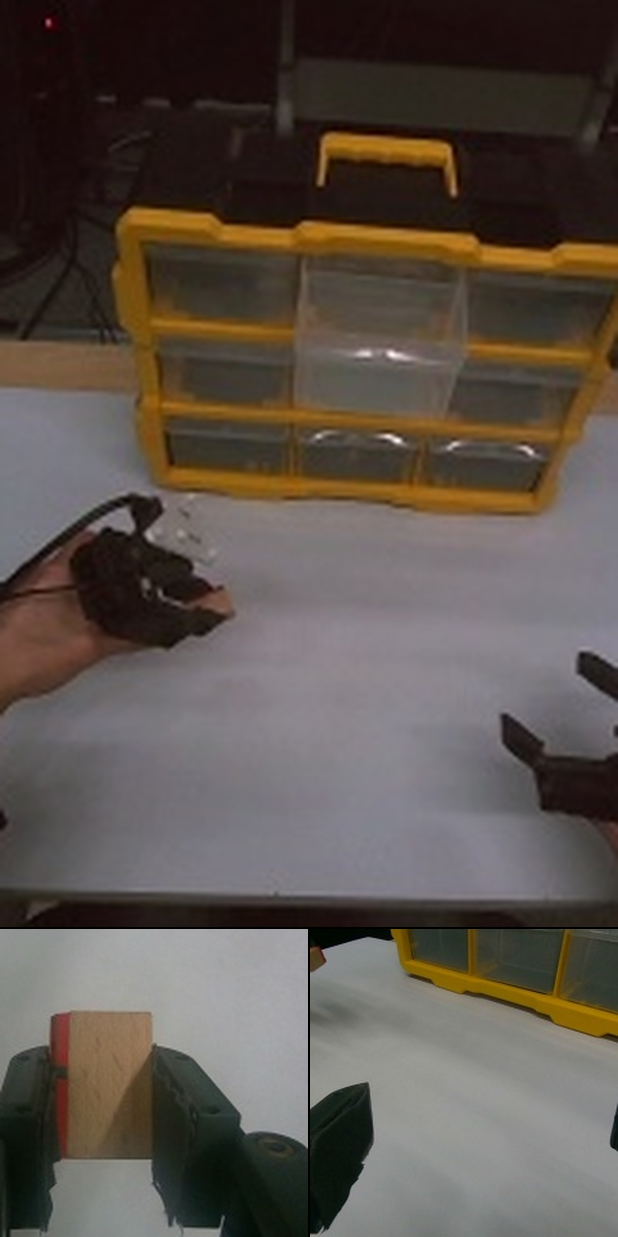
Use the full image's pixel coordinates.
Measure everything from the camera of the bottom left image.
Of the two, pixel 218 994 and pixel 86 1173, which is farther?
pixel 218 994

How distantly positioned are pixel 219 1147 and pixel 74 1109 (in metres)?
0.030

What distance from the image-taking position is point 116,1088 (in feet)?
0.286

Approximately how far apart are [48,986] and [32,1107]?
0.142 metres

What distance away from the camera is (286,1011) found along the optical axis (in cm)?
21.3

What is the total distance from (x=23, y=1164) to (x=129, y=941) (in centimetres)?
16.5

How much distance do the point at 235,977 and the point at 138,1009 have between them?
50 millimetres

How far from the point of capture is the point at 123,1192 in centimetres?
18.1

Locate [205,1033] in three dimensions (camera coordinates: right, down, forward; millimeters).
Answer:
(23, -23, 204)

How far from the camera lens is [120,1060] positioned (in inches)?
3.43

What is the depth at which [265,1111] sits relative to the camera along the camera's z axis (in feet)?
0.656

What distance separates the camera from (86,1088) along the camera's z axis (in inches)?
3.35

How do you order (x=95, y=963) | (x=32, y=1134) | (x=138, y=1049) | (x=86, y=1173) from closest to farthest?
1. (x=32, y=1134)
2. (x=138, y=1049)
3. (x=86, y=1173)
4. (x=95, y=963)

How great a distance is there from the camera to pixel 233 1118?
71 millimetres

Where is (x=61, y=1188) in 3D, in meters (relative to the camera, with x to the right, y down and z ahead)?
(-0.040, 0.046, 0.176)

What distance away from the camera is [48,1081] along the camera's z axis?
0.080 meters

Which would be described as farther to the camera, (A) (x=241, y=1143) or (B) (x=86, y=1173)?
(B) (x=86, y=1173)

